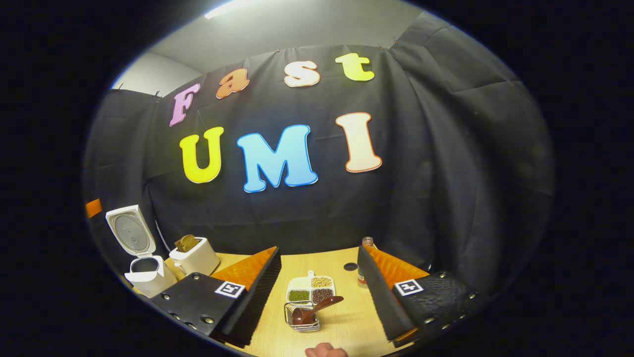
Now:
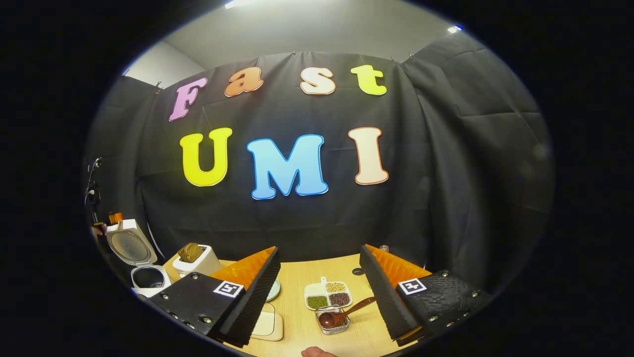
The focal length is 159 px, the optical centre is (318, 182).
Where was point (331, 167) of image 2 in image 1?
[319, 156]
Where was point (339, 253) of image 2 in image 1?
[334, 246]
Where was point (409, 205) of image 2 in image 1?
[409, 193]
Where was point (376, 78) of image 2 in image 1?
[362, 65]
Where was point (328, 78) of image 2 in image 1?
[312, 70]
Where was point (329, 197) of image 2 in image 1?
[320, 186]
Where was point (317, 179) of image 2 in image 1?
[306, 169]
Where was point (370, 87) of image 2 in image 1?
[356, 74]
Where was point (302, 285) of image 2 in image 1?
[288, 279]
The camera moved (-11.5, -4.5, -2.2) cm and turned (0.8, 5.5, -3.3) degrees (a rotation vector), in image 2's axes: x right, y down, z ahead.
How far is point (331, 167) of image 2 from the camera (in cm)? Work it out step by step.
In image 1: (319, 156)
Lens distortion: small
With the camera's turn undone = (319, 156) rotated by (-0.8, -5.5, 3.3) degrees = (305, 158)
Disparity in x = 305 - 331 = -26 px
Pixels from centre = 305 - 318 = -13 px
Depth = (focal length * move right - pixels from centre * move ahead) / disparity = (159 * (-11.5) - (-13) * (-2.2)) / (-26) = (-1828.5 - 28.6) / (-26) = -1857.1 / (-26) = 71.4 cm
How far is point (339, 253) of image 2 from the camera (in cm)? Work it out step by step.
In image 1: (334, 246)
Lens distortion: too large to triangulate
Depth: about 72.7 cm
